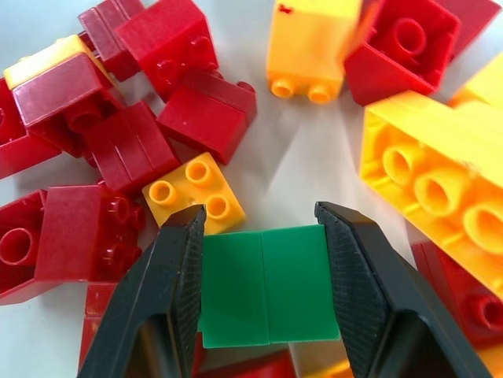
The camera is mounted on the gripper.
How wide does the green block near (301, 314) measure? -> 1.8 centimeters
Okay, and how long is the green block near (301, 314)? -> 3.1 centimeters
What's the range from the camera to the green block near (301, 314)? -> 8.6 centimeters
